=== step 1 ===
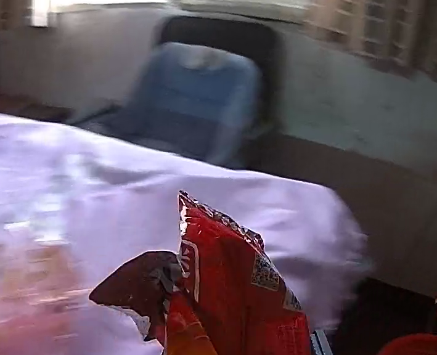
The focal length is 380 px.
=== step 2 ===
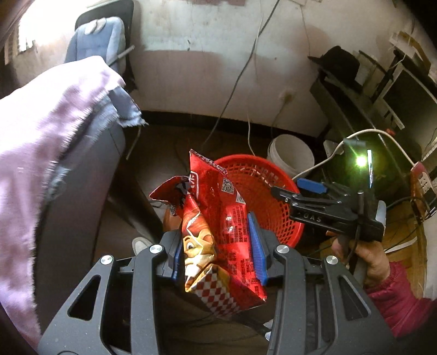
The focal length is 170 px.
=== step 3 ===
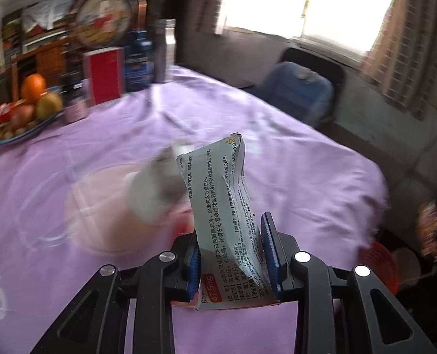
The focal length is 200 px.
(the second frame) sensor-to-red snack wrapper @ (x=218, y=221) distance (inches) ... 4.1
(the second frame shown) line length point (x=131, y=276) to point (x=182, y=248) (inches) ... 1.3
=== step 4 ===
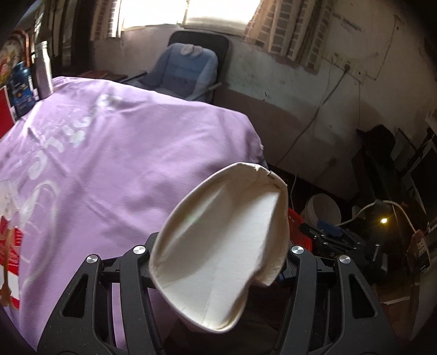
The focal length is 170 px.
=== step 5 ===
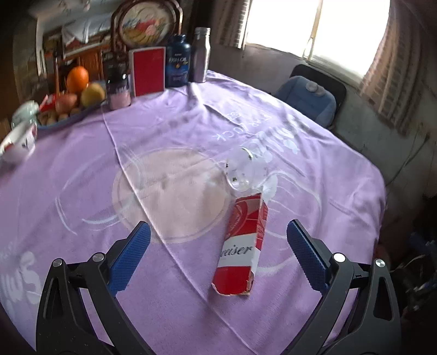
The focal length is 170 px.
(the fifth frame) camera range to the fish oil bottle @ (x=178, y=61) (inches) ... 16.6
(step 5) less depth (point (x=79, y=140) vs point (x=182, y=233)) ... point (x=182, y=233)
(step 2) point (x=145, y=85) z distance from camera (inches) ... 32.9
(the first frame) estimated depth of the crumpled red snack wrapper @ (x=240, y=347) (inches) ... 3.6
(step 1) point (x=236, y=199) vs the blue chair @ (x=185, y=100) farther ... blue chair @ (x=185, y=100)
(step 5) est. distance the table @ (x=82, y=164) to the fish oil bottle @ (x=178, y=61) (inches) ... 15.9
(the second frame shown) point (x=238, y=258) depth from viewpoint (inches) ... 3.4
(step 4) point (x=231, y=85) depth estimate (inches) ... 36.7
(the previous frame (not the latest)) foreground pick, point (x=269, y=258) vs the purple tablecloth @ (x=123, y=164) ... point (x=269, y=258)
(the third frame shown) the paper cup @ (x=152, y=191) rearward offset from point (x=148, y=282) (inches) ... 5.2
